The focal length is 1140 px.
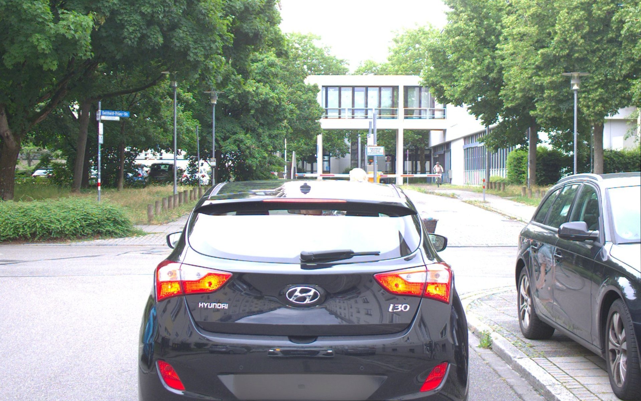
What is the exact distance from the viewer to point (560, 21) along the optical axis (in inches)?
1814

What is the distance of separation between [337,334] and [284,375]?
33 centimetres

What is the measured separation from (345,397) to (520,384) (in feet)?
10.3

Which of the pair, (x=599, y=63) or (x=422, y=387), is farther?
(x=599, y=63)

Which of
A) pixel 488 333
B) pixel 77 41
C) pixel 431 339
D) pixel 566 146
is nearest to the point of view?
pixel 431 339

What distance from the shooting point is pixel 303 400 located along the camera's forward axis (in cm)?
570

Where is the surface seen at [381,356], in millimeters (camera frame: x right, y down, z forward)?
(315, 791, 5711)

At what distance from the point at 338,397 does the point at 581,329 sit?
3230 mm

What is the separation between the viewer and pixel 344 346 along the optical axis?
18.5ft

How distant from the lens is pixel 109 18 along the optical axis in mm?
29342

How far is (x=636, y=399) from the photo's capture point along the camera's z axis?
7.07 m

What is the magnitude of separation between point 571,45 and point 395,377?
38.9 metres

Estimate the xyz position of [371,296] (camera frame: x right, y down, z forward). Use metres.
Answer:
(0.26, 0.49, 5.67)

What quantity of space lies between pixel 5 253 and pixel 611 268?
16.0 m

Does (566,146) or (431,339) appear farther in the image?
(566,146)

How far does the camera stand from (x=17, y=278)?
54.6 ft

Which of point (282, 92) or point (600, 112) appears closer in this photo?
point (600, 112)

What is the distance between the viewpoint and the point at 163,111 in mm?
48187

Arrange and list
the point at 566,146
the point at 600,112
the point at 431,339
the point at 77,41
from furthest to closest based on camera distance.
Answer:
the point at 566,146 → the point at 600,112 → the point at 77,41 → the point at 431,339

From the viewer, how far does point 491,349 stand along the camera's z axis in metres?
9.92

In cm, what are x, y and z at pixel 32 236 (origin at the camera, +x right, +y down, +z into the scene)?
(-627, 87, 2508)

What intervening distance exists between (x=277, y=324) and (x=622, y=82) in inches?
1545

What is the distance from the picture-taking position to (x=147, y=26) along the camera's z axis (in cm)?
2980
